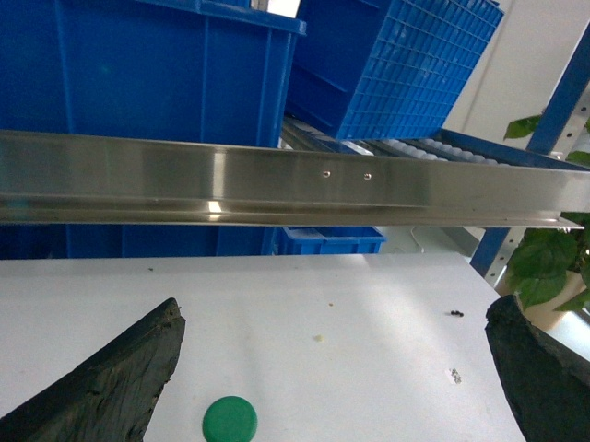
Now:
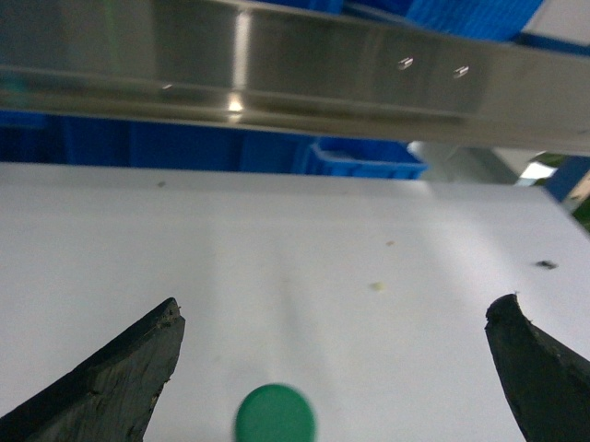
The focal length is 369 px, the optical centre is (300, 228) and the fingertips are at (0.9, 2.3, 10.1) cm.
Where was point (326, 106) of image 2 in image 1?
[275, 205]
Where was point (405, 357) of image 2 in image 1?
[337, 390]
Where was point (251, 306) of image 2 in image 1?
[218, 357]
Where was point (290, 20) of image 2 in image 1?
[243, 153]
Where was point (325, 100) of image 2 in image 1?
[273, 201]
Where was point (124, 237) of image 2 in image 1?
[120, 311]
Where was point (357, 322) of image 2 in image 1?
[300, 366]
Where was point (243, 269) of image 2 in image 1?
[214, 330]
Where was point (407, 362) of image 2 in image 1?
[339, 393]
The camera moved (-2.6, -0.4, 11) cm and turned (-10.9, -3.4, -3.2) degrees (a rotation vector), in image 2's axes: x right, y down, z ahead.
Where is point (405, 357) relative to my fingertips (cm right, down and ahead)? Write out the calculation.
In image 1: (337, 390)
Lens distortion: small
With the camera's turn undone = (337, 390) rotated by (10.9, 3.4, 3.2) degrees = (350, 315)
Shift in x = 350 - 405 = -55 px
Pixels from centre = 350 - 300 = 50 px
Depth = (focal length · move right - pixels from centre · move ahead) / shift = (369 · (-2.6) - 50 · 11) / (-55) = (-959.4 - 550) / (-55) = -1509.4 / (-55) = 27.4 cm
Right of the camera ≈ 7.9 cm
Down from the camera ≈ 9.8 cm
From the fingertips = (right, down, depth) - fingertips = (7.9, 9.8, 27.4) - (0.9, 2.3, 10.1) = (7.0, 7.5, 17.3) cm
Between the fingers? no
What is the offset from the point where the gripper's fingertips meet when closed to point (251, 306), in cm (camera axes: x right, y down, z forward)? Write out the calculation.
In image 1: (218, 357)
Lens distortion: small, but the shift is too small to rely on once the turn is undone
Estimated depth ≈ 28.9 cm
Right of the camera = (x - centre x) · depth / focal length = (251 - 300) · 28.9 / 369 = -3.8 cm
Down from the camera = (y - centre y) · depth / focal length = (306 - 228) · 28.9 / 369 = 6.1 cm
From the fingertips = (right, down, depth) - fingertips = (-3.8, 6.1, 28.9) - (0.9, 2.3, 10.1) = (-4.7, 3.8, 18.8) cm
Between the fingers? no
